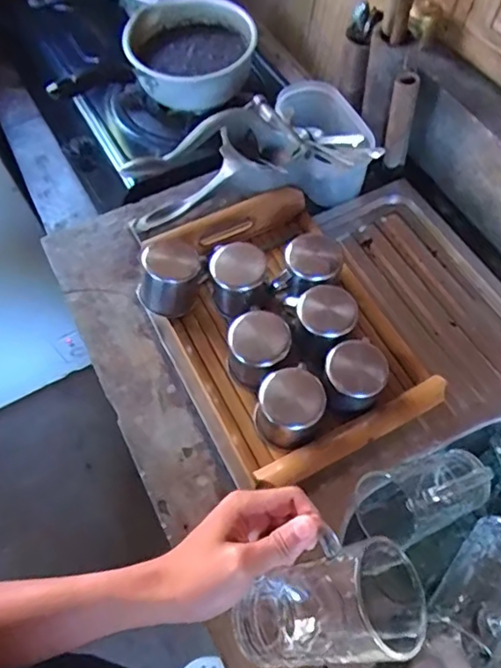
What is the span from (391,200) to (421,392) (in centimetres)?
30.6

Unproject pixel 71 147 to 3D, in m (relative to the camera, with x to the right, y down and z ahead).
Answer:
(-0.290, -0.302, 0.905)

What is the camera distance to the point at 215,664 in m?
1.206

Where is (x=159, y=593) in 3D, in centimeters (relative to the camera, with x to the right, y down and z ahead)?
(-6.0, 17.2, 36.5)

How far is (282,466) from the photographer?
0.541m

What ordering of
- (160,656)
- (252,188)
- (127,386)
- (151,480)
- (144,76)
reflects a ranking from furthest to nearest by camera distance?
(160,656), (144,76), (252,188), (127,386), (151,480)

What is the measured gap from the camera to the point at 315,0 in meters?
0.942

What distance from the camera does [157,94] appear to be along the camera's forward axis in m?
0.838

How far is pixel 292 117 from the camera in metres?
0.793

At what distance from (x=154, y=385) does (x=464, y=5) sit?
0.613 meters

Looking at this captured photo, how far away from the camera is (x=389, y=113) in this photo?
0.709 metres

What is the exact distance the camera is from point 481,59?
698mm

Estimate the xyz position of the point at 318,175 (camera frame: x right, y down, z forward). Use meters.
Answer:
(0.088, -0.204, 0.710)

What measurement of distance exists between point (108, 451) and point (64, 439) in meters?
0.136

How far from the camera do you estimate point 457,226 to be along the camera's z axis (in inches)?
30.31

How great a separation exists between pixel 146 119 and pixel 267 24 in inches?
14.65

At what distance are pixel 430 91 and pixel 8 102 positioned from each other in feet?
2.709

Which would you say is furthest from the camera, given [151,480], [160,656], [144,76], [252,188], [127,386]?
[160,656]

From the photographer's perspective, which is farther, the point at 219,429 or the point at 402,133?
the point at 402,133

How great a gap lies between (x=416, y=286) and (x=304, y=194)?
18.4 centimetres

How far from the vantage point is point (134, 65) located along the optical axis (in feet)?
2.687

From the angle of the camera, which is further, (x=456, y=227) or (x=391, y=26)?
(x=456, y=227)

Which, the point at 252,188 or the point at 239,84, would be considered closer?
the point at 252,188
